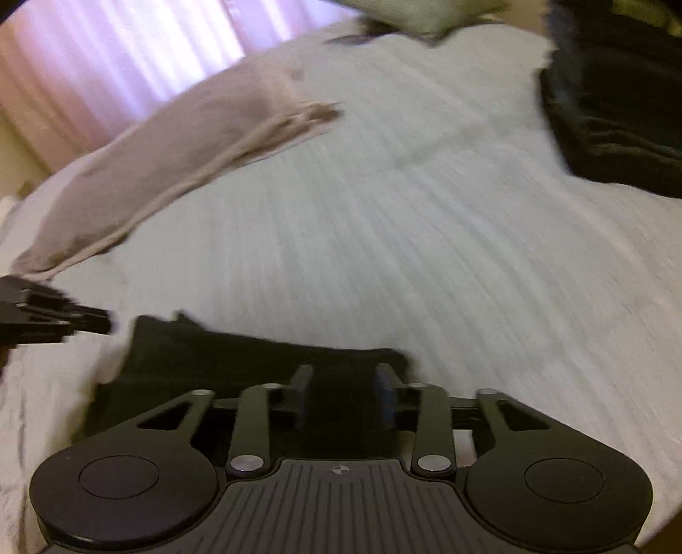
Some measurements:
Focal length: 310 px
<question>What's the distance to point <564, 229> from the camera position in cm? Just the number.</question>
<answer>27.5</answer>
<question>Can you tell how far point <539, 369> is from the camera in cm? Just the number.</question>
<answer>22.5</answer>
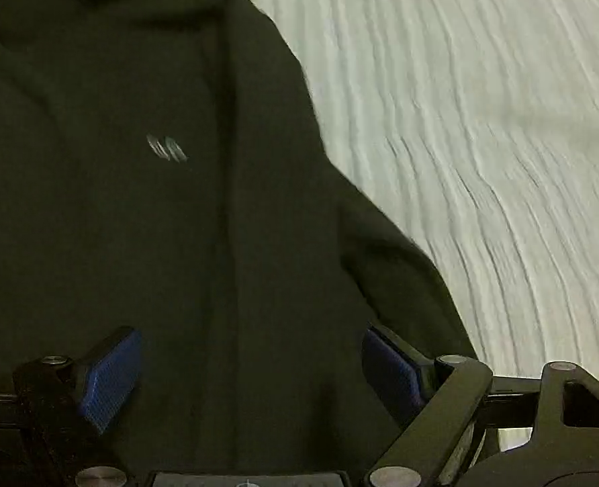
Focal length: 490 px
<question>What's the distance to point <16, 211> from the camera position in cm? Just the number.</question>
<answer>19.3</answer>
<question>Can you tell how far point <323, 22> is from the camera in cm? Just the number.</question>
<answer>33.9</answer>
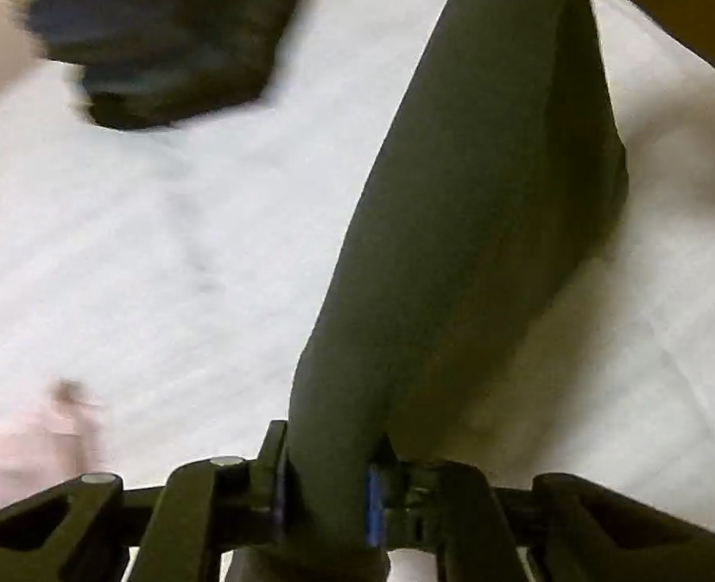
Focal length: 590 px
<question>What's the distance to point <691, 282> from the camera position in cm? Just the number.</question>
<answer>34.1</answer>
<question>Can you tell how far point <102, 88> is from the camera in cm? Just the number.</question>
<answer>67.1</answer>
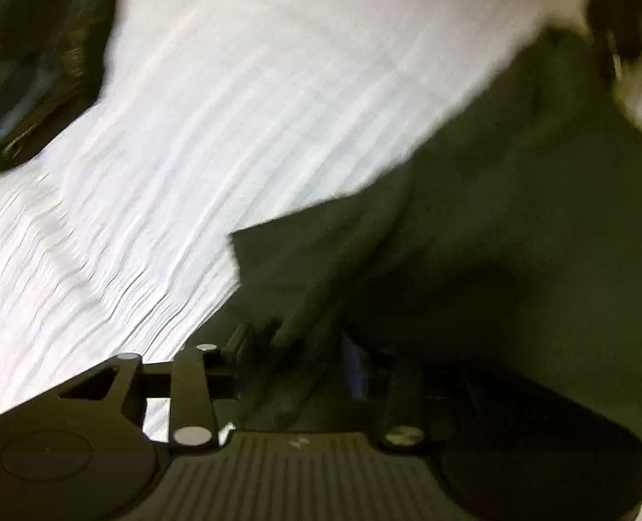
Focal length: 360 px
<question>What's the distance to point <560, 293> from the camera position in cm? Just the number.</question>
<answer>14.5</answer>
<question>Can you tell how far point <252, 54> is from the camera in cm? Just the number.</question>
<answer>23.4</answer>
